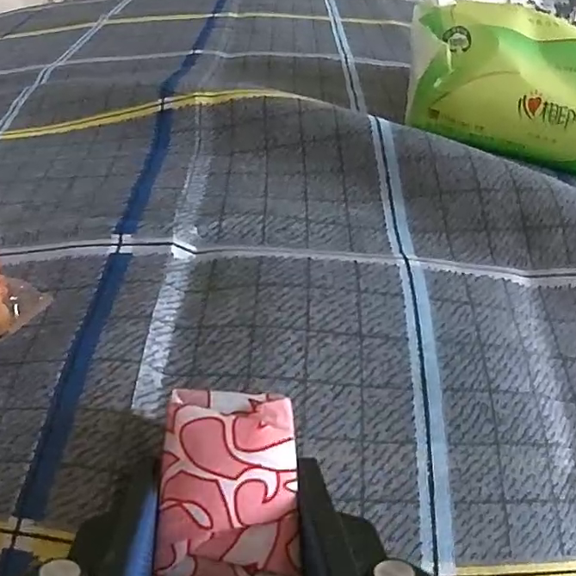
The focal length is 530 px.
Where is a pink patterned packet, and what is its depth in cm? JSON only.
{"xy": [231, 496], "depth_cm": 10.3}
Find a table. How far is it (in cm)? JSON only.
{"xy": [536, 341], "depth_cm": 15.2}
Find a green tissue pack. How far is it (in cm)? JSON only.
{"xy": [536, 104], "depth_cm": 19.8}
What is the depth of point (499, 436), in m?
0.132
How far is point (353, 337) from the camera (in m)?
0.156
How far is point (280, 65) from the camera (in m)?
0.308
